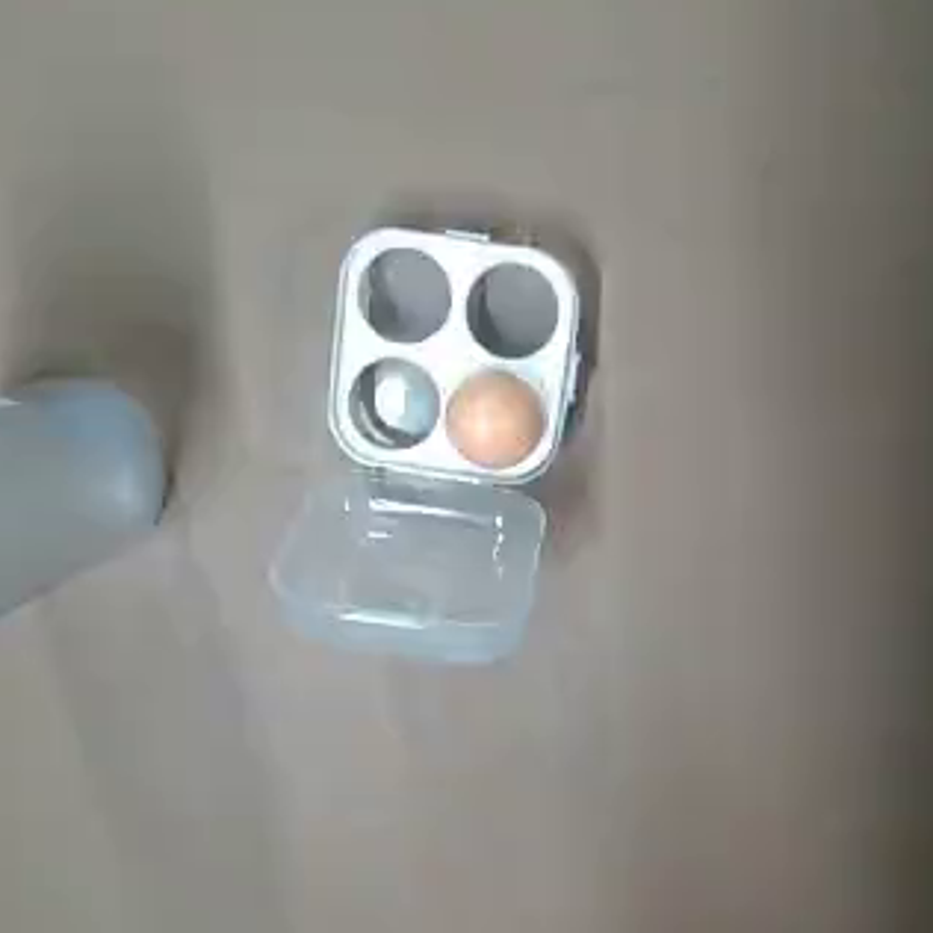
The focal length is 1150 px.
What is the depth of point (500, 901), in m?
0.609
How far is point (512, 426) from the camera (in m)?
0.484
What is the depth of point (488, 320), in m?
0.507
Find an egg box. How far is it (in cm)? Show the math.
Pixel: (411, 553)
Edges: (328, 421), (547, 468)
Size in the image = sqrt((547 - 328)**2 + (468 - 421)**2) = 224 px
Actual size ~ 10.0 cm
Depth = focal length * actual size / size in the image = 1150 * 10.0 / 224 = 51.3 cm
